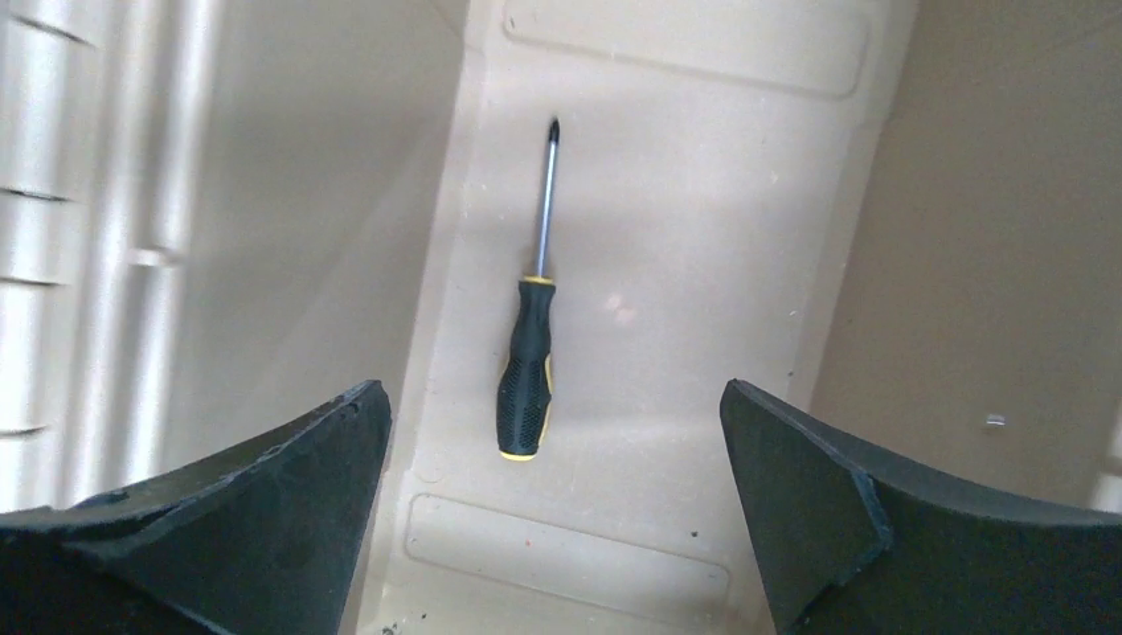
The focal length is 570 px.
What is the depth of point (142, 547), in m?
0.061
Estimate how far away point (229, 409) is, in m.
0.149
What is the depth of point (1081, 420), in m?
0.120
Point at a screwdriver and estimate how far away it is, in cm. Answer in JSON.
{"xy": [529, 359], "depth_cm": 26.6}
